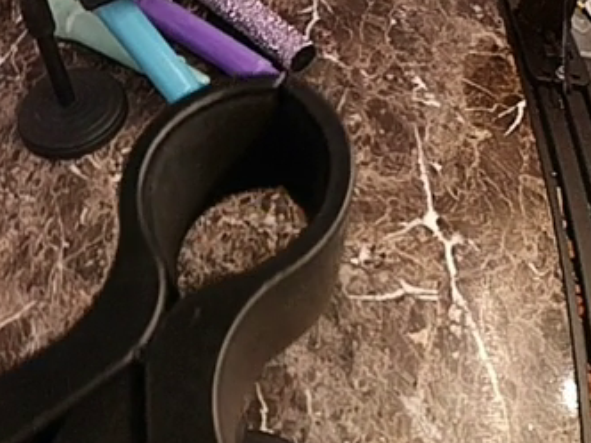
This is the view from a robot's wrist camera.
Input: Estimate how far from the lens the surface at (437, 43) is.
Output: 618 millimetres
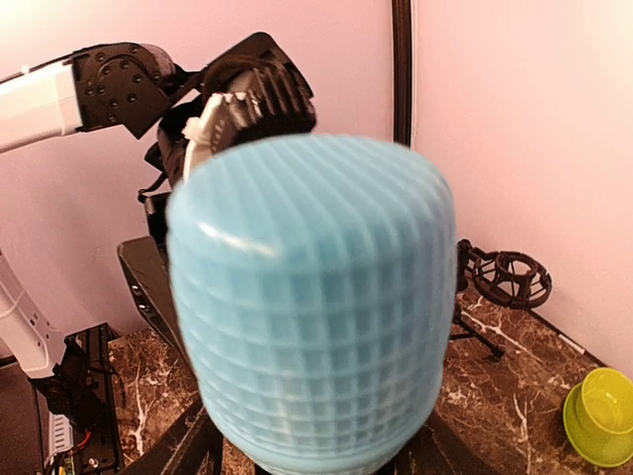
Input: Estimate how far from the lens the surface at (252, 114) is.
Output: 114 millimetres
